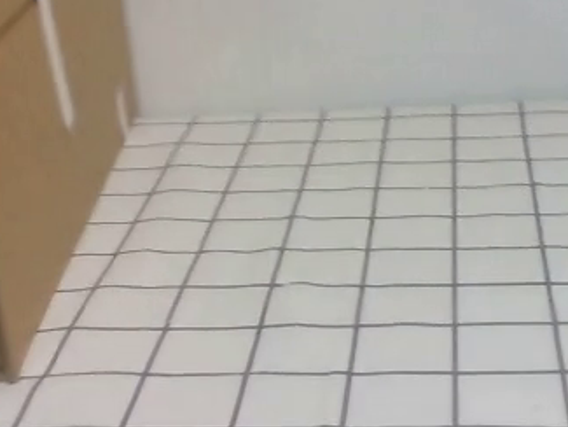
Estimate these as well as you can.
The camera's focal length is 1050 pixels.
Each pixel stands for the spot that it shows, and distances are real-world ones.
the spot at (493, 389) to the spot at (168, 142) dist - 351 mm
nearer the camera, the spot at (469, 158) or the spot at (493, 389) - the spot at (493, 389)
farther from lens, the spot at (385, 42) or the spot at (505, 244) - the spot at (385, 42)
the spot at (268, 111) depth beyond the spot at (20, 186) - 256 mm
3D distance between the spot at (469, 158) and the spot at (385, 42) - 121 mm
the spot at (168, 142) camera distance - 730 mm
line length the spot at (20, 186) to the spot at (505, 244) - 250 mm
